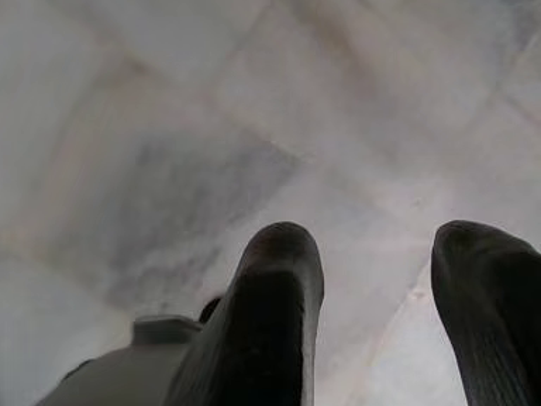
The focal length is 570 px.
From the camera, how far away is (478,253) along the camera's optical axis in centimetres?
7.8

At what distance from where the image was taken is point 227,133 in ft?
2.191

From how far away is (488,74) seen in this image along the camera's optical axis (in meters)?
0.653

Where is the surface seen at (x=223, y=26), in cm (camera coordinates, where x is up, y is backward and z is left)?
(21.0, -67.8, 5.5)

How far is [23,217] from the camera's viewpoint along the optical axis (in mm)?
674

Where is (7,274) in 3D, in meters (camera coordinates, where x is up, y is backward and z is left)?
(-0.081, -0.668, 0.298)

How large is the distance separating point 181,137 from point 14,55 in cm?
22.2

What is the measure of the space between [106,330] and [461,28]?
0.543 meters

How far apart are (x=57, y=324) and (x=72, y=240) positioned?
9.6cm

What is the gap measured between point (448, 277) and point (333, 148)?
22.70 inches

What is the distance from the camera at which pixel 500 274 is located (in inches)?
2.79

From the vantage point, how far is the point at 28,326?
661 millimetres

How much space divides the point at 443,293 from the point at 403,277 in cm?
56.3

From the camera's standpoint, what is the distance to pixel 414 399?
626mm

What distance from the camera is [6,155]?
0.682 meters

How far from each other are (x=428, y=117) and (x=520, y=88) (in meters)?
0.117

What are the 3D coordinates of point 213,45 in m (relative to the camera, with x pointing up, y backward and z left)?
(0.186, -0.677, 0.067)

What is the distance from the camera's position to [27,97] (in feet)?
2.253
